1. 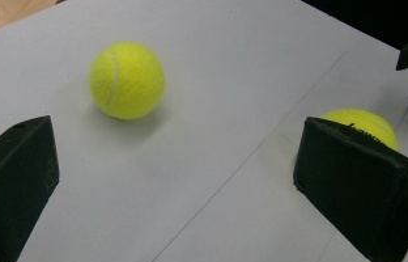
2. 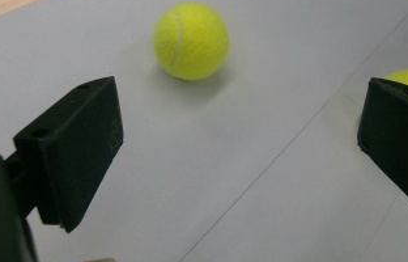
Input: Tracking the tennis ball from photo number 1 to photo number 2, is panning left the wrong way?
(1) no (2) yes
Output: 2
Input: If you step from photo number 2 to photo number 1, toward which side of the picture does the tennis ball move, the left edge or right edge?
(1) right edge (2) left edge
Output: 2
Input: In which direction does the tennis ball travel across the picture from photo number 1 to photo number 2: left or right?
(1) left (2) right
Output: 2
